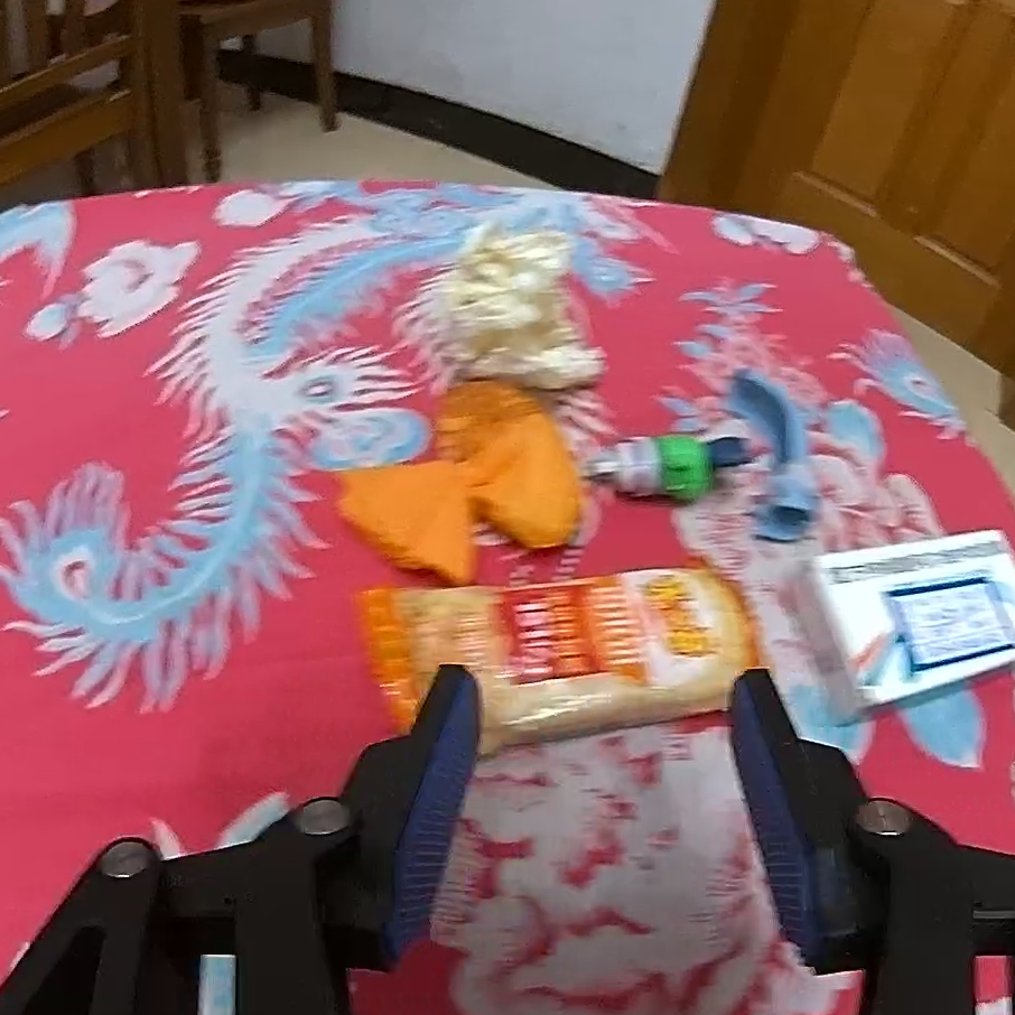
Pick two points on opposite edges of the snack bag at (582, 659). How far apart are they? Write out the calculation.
Physical span ≈ 9.7 cm
Edge pixels: (376, 674), (754, 648)
Span in pixels = sqrt((754 - 376)^2 + (674 - 648)^2) = 379 px
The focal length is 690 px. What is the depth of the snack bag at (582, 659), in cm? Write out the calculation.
Depth = focal length * physical span / span in pixels = 690 * 9.7 / 379 = 17.7 cm
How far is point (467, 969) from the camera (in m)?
0.129
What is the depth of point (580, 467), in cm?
23.1
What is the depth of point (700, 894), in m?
0.151
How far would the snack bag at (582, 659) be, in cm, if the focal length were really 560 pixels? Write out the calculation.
Depth = focal length * physical span / span in pixels = 560 * 9.7 / 379 = 14.3 cm
